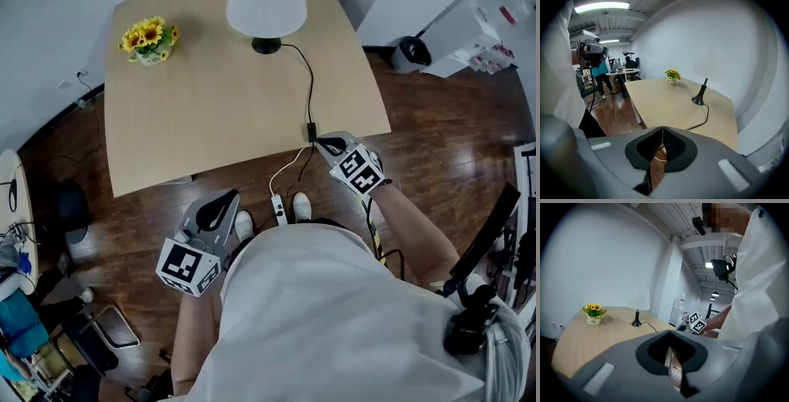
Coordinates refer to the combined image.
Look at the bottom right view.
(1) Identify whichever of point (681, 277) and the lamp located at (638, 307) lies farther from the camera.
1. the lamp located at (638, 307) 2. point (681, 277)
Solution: 2. point (681, 277)
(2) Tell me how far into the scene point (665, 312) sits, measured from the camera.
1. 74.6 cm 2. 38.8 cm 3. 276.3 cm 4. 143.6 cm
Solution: 4. 143.6 cm
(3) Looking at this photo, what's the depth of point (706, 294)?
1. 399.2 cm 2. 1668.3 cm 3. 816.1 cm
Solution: 1. 399.2 cm
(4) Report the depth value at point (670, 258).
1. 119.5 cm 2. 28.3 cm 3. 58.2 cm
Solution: 1. 119.5 cm
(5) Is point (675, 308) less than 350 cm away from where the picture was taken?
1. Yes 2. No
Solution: 1. Yes
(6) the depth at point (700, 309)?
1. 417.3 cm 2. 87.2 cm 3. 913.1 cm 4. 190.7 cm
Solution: 1. 417.3 cm
